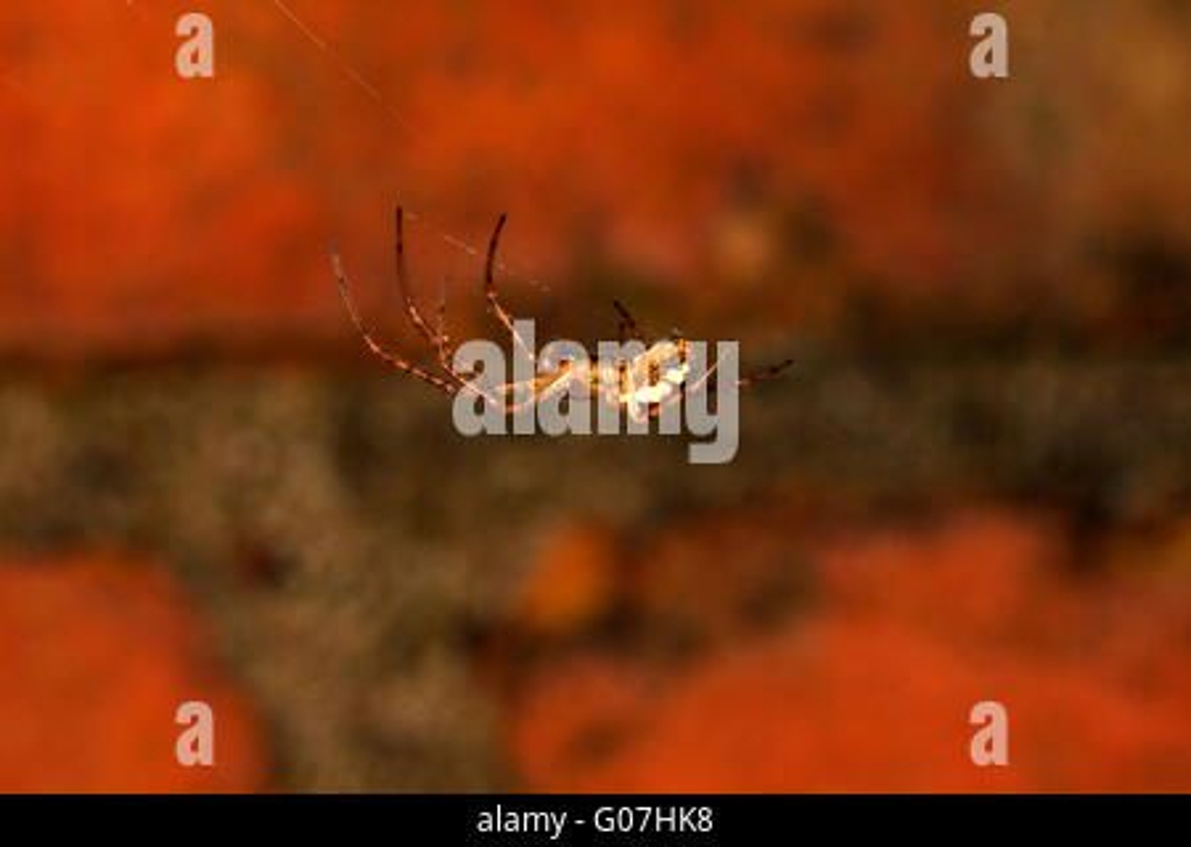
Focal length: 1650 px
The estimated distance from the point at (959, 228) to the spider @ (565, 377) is 2.2 cm.
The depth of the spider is 8.6 cm.
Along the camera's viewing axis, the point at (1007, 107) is 7.5 cm out.
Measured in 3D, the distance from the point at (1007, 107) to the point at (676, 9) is 1.6 cm.
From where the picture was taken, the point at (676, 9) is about 7.7 cm away.
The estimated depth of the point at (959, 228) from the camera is 7.6 cm.
